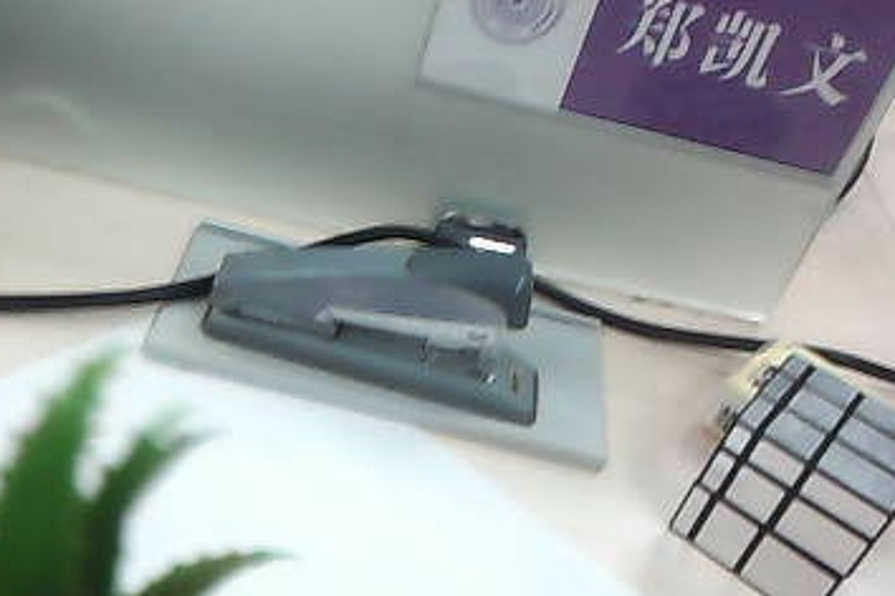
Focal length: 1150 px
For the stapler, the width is 51mm.
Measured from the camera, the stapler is 434mm away.
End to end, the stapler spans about 111mm.
